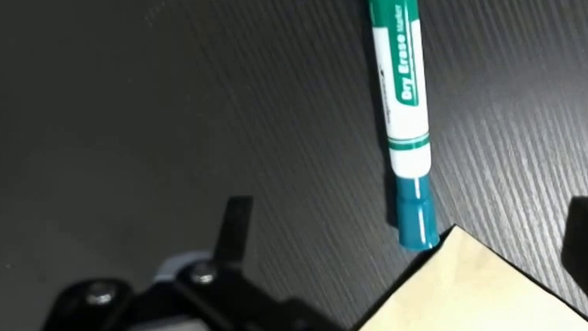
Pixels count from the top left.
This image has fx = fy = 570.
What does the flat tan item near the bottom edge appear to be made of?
Paper or thin card
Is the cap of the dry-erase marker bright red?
No, the cap of the marker is teal.
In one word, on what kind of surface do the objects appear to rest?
Table
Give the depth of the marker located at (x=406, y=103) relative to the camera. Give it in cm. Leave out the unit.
23.3
